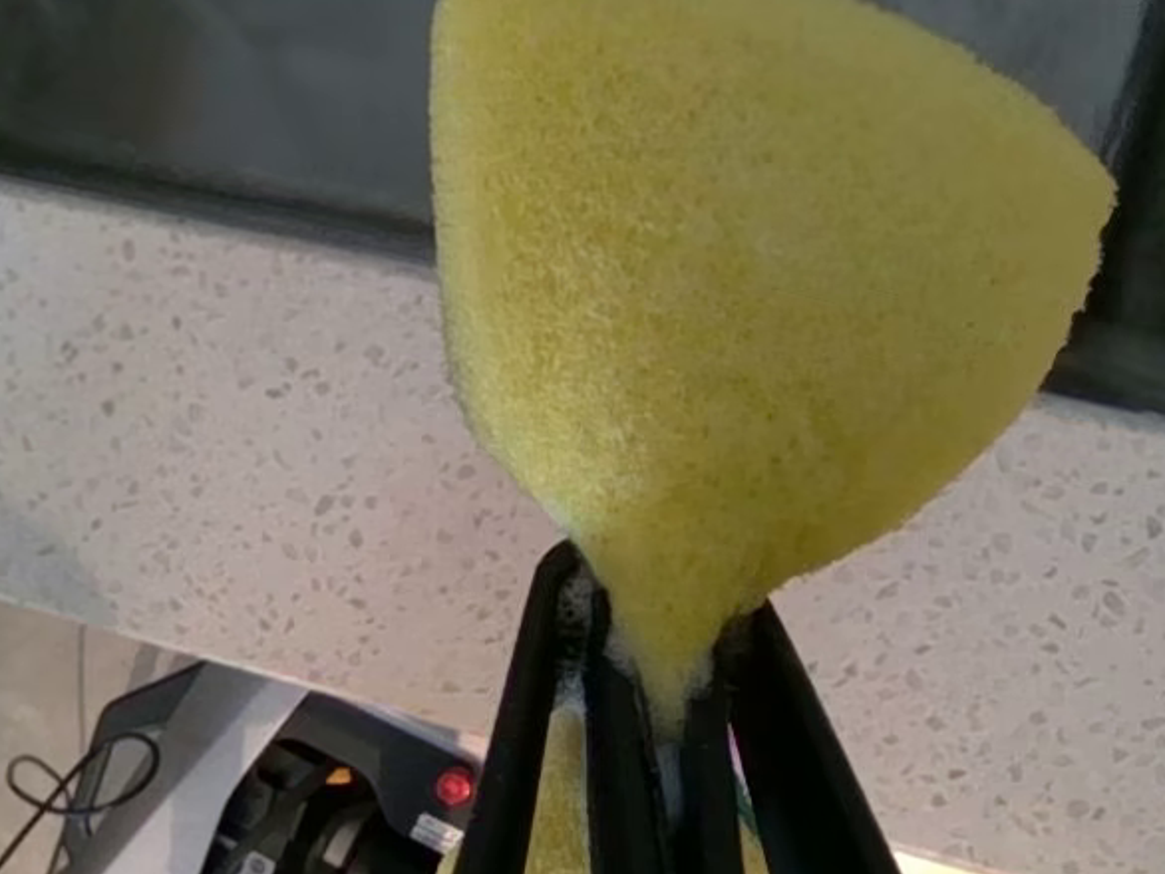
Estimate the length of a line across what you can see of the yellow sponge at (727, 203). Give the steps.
Real size ≈ 5.2 cm
Edge pixels: (475, 430), (922, 29)
Size in the image = √((922 - 475)² + (430 - 29)²) = 601 px
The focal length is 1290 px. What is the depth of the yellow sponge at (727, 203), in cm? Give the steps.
Depth = focal length · real size / size in the image = 1290 · 5.2 / 601 = 11.2 cm
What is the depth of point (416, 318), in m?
0.28
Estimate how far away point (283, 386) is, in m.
0.29
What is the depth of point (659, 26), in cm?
10.4
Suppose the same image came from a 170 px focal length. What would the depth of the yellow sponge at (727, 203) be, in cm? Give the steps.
Depth = focal length · real size / size in the image = 170 · 5.2 / 601 = 1.5 cm
